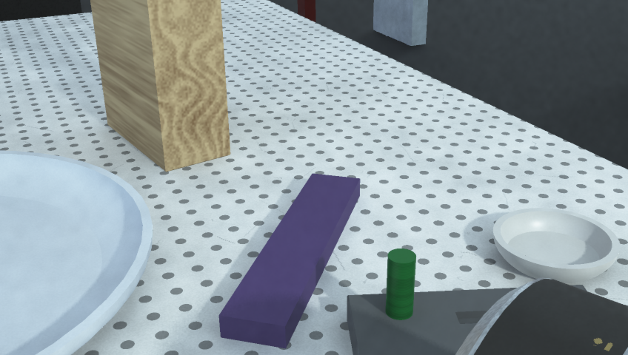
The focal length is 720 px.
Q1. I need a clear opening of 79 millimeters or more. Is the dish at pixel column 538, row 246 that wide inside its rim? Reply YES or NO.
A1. NO

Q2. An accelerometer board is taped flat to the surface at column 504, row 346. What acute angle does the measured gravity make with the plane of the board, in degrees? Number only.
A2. 68

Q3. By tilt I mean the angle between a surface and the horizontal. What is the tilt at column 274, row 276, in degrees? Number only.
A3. 0

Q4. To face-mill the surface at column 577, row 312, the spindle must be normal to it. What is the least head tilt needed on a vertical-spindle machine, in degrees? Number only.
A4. 7

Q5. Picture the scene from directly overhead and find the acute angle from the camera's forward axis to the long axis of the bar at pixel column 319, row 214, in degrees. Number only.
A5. 16

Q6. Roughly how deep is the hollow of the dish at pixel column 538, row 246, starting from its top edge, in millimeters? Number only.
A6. 9

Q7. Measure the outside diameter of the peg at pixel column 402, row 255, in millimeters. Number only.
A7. 11

